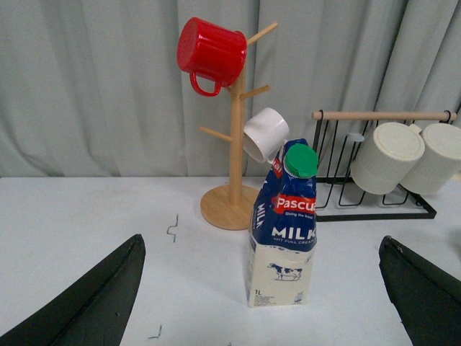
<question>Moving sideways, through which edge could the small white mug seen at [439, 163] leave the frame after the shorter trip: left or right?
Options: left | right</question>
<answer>right</answer>
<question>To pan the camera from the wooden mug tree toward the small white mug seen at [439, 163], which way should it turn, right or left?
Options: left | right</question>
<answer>right</answer>
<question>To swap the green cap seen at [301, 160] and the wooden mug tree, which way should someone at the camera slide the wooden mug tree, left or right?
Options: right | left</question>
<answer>right</answer>
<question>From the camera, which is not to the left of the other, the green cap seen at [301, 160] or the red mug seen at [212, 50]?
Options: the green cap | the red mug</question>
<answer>the green cap</answer>
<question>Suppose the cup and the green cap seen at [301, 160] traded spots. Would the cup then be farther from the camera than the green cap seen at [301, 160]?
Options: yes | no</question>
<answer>no</answer>
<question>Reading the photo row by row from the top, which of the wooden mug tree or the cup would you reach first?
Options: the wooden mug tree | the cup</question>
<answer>the cup</answer>
